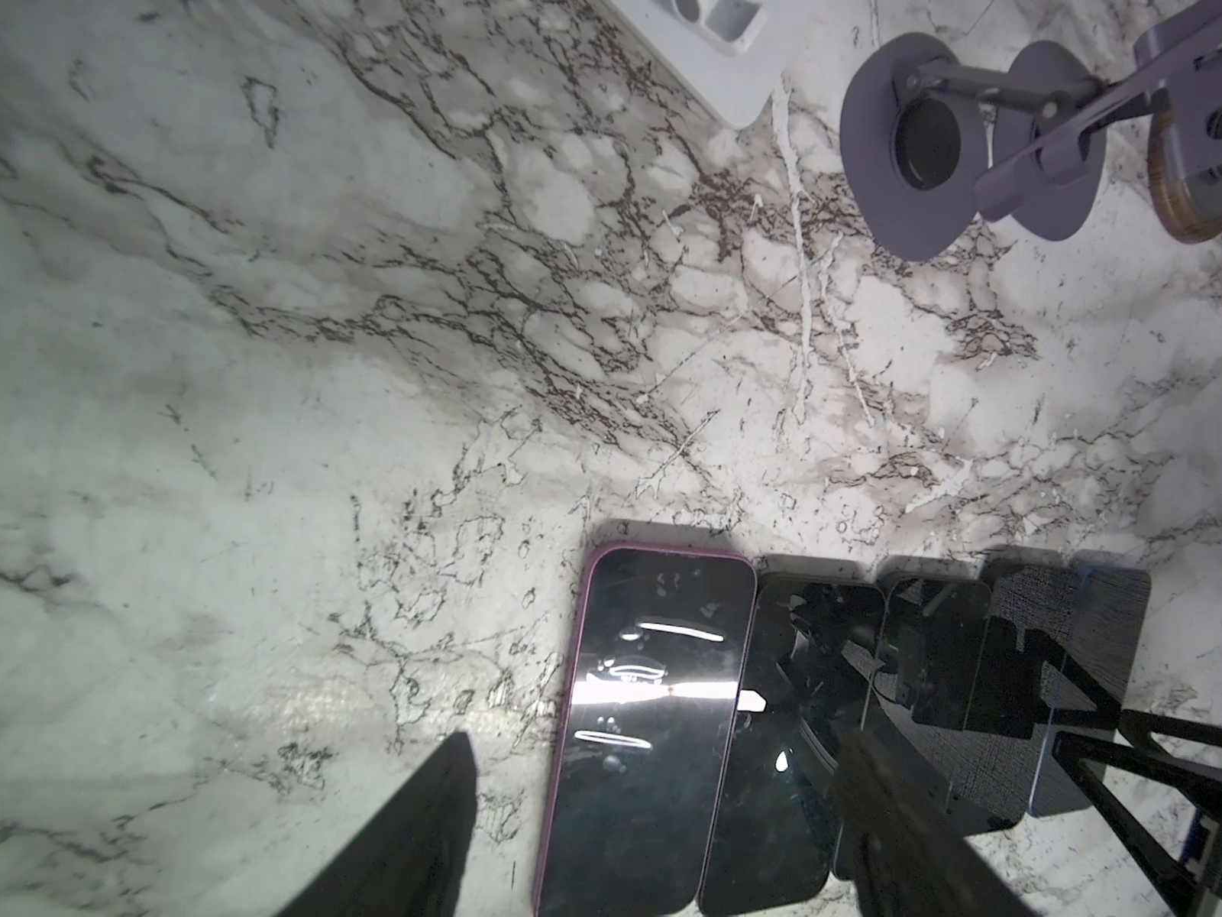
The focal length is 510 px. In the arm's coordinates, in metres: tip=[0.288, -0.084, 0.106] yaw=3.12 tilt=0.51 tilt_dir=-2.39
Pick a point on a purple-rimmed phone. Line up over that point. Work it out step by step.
Purple-rimmed phone: at (654, 714)
Where the gripper would land: (544, 588)
Gap right in the image ≈ 0.039 m
Gap up in the image ≈ -0.049 m
Image right, in the arm's axes = (cos(yaw), sin(yaw)) = (cos(3.12), sin(3.12)) = (-1.000, 0.022)
Image up, in the arm's axes = (-sin(yaw), cos(yaw)) = (-0.022, -1.000)
Move = gap right × image right + gap up × image up = 0.039 × (-1.000, 0.022) + (-0.049) × (-0.022, -1.000) = (-0.038, 0.050) m
New position = tip + move = (0.288, -0.084) + (-0.038, 0.050) = (0.250, -0.034) m
Distance to move = √((-0.038)² + 0.050²) = 0.063 m
Lined up already (within 0.02 m)? 0.063 ≥ 0.02, so no
